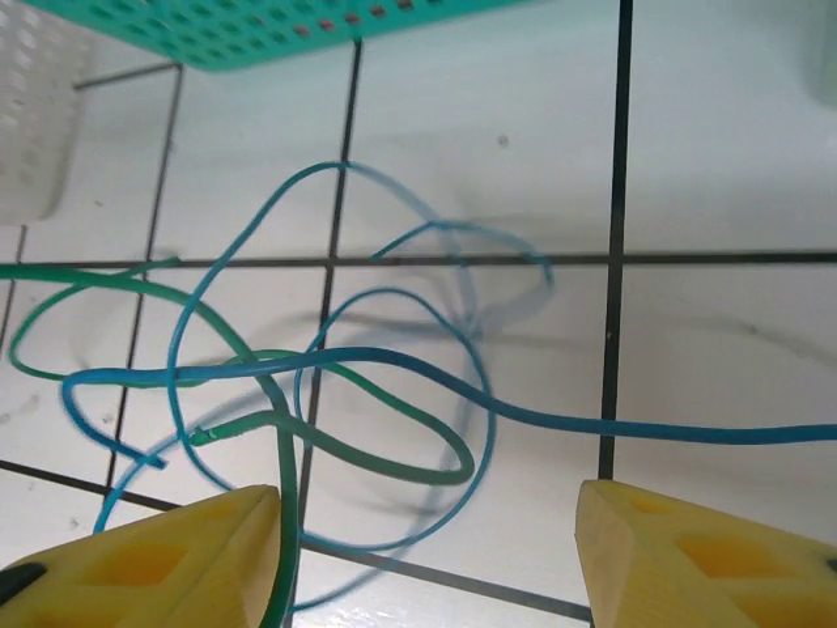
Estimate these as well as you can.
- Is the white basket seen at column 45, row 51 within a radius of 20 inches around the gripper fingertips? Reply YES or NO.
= YES
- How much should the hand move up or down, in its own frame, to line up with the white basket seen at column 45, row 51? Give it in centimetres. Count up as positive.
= 7.8
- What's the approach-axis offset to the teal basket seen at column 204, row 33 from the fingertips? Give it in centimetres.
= 15.0
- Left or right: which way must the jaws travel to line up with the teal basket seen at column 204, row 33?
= left
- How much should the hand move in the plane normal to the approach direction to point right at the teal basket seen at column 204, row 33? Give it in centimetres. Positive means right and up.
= -8.2, 8.3
